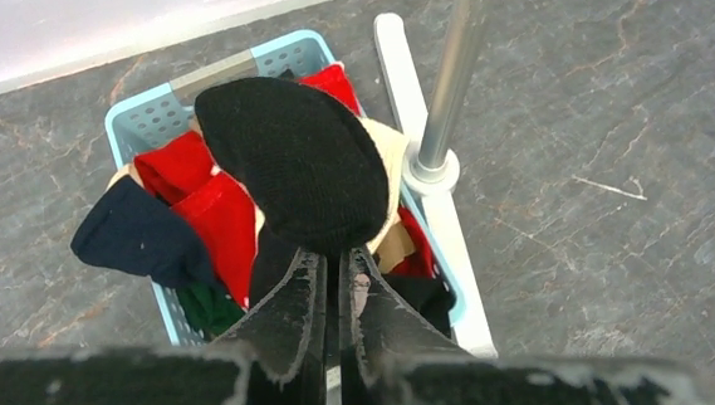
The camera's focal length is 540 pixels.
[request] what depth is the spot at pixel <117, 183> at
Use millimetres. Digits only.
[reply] 406
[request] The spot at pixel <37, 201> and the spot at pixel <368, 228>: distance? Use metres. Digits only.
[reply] 0.53
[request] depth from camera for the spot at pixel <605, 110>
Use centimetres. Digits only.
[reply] 55
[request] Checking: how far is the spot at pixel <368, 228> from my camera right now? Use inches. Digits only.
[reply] 5
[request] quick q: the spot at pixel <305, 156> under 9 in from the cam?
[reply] yes
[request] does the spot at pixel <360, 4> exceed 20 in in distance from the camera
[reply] yes
